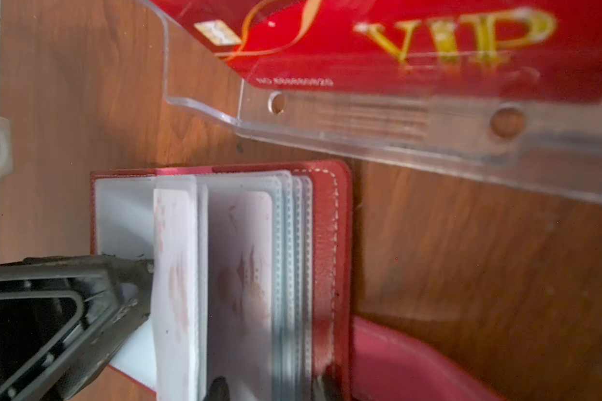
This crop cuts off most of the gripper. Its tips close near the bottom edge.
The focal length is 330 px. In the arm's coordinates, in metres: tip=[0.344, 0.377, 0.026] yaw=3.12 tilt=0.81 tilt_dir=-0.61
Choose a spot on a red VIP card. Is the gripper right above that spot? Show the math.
Red VIP card: at (423, 9)
Spot straight below the gripper: (267, 395)
Gap right in the image ≈ 0.045 m
Gap up in the image ≈ 0.082 m
Image right, in the arm's axes = (cos(yaw), sin(yaw)) = (cos(3.12), sin(3.12)) = (-1.000, 0.022)
Image up, in the arm's axes = (-sin(yaw), cos(yaw)) = (-0.022, -1.000)
Move = gap right · image right + gap up · image up = 0.045 · (-1.000, 0.022) + 0.082 · (-0.022, -1.000) = (-0.047, -0.081) m
New position = tip + move = (0.344, 0.377) + (-0.047, -0.081) = (0.297, 0.296) m
Distance to move = √((-0.047)² + (-0.081)²) = 0.094 m
Lined up (within 0.02 m)? 0.094 ≥ 0.02, so no
